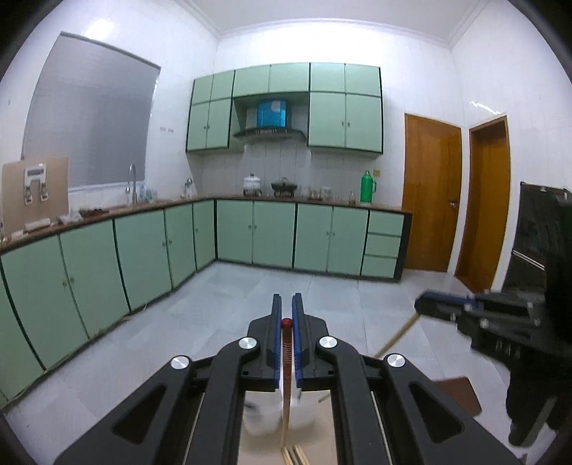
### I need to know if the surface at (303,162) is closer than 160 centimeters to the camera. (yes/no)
No

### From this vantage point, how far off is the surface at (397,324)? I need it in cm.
142.6 centimeters

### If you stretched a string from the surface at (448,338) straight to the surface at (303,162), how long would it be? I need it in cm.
237.1 centimeters

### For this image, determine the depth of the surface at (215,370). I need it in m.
0.063 meters

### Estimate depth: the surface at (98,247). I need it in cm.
98.1 centimeters

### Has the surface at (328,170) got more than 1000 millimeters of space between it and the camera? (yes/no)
Yes

